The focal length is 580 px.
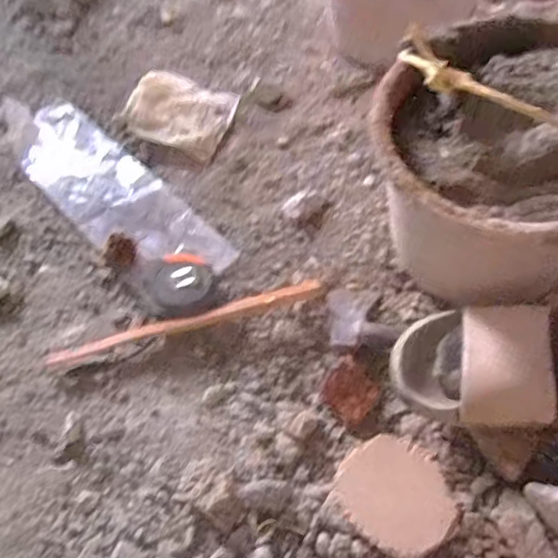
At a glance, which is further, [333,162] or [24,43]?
[24,43]

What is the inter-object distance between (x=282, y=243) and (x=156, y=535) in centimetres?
32.6

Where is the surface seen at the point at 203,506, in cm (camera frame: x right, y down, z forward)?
(-6.1, 18.4, 46.9)

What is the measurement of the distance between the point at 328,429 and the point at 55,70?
1.977ft

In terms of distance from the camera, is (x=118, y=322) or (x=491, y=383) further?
(x=118, y=322)

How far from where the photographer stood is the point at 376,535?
0.48 meters

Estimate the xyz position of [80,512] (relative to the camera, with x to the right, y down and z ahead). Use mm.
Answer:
(-167, 196, 486)

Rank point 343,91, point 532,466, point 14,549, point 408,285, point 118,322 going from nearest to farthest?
1. point 14,549
2. point 532,466
3. point 118,322
4. point 408,285
5. point 343,91

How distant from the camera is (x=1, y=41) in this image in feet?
2.63

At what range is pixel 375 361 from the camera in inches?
23.12

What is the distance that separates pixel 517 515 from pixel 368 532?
132mm

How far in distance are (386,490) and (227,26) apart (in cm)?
68.3

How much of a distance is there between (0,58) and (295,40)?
410mm

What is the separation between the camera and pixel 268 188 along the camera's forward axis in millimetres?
711

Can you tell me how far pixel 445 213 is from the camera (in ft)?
1.48

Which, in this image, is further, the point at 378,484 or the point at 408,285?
the point at 408,285

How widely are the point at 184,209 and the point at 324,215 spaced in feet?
0.54

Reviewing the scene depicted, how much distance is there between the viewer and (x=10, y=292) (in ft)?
1.93

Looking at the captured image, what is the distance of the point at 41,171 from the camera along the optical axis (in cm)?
68.9

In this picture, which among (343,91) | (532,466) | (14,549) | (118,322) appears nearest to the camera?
(14,549)

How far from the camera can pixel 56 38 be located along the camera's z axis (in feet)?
2.67

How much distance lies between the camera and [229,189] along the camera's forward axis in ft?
2.31

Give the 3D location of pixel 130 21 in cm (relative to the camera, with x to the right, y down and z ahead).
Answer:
(-21.9, -38.0, 85.7)
